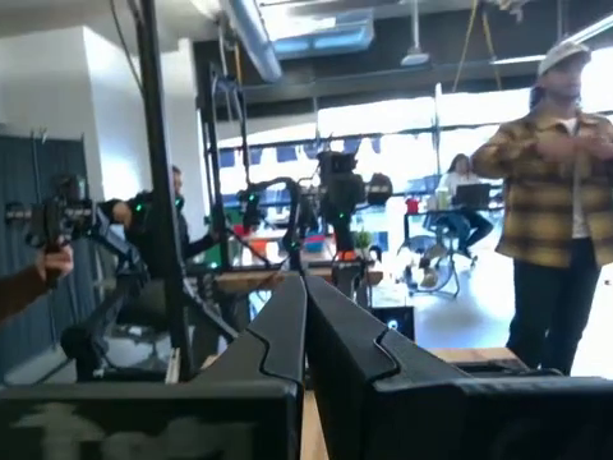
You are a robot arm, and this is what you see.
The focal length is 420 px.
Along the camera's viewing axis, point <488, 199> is 179.3 in out.
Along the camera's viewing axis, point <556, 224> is 73.0 in out.
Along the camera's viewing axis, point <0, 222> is 108.0 in out.
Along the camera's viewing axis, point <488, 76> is 186.1 in out.
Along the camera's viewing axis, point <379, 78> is 186.6 in out.
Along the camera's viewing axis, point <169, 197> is 34.4 in out.
